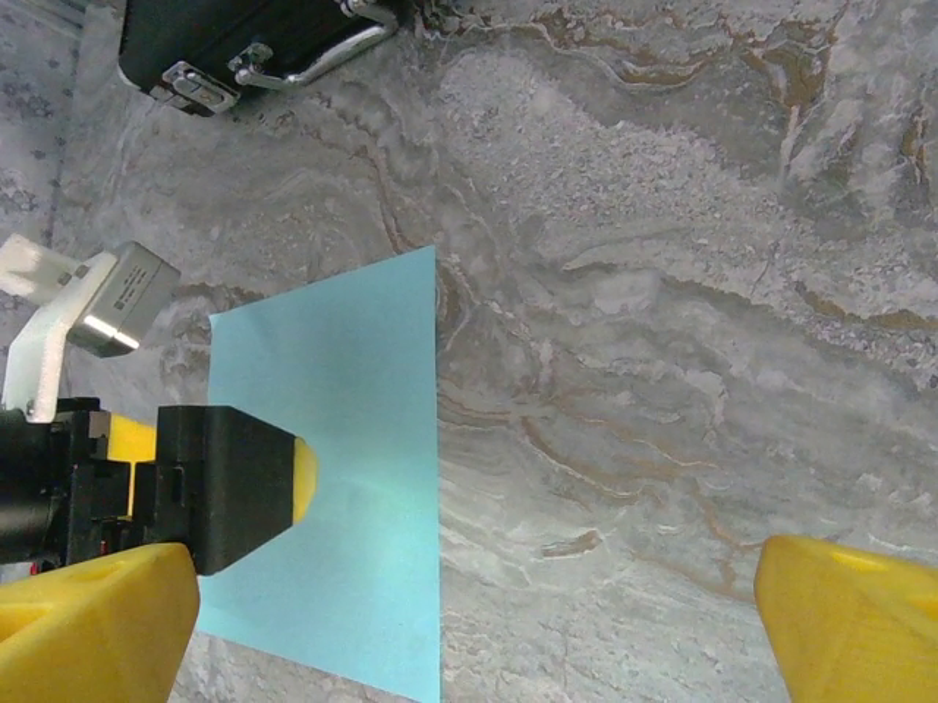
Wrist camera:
Query: Horizontal alignment with the black case seen at (194, 54) requires moving which way, left or right?
Result: left
Query: Horizontal alignment with the paper seen at (330, 359) requires moving which way, left or right?
Result: left
Query: How far forward, along the gripper's axis, is the paper seen at (330, 359) from the tips of the jaws in cm? No need to be exact. Don't use digits.
Result: twenty centimetres
Query: What forward distance along the gripper's axis separates the fingertips from the black case seen at (194, 54) in cm? No need to be exact. Don't use digits.
Result: thirty centimetres
Query: in my own camera frame should I move up or down so I'm pointing straight at the black case seen at (194, 54)
Result: up
